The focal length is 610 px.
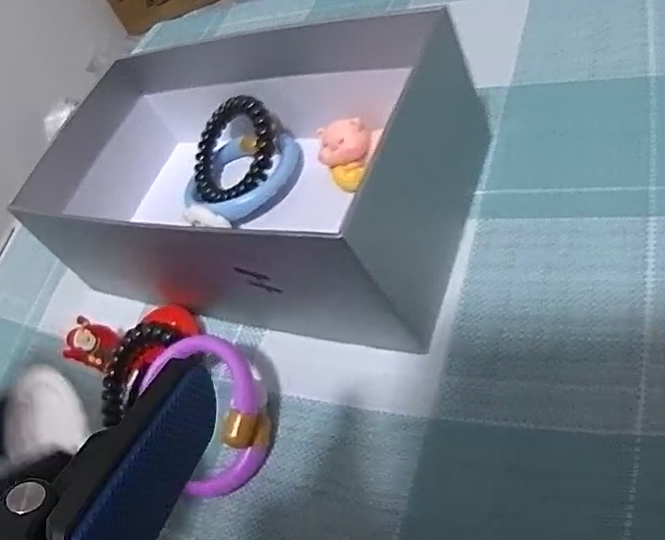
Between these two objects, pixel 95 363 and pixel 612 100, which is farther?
pixel 95 363

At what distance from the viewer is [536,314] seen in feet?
0.589

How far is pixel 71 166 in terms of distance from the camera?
269mm

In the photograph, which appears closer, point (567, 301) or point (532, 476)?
point (532, 476)

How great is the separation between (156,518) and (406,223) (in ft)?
0.362

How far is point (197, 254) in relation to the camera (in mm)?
186

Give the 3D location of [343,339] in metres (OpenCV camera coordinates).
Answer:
(0.003, 0.023, 0.202)

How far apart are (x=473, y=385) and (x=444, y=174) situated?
0.224 feet

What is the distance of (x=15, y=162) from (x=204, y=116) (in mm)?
990

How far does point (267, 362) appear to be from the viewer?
0.216 m

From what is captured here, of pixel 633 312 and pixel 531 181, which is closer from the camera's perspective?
pixel 633 312

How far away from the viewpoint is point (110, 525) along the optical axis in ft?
0.255

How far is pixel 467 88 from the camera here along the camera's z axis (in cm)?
20.4

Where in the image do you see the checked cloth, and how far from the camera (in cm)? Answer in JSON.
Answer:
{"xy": [603, 294], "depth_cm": 17.2}

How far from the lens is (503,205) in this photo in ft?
0.682

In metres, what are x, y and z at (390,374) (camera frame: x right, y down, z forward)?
(0.018, 0.034, 0.192)

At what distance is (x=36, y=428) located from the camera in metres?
0.168

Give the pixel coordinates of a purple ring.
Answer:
(243, 402)
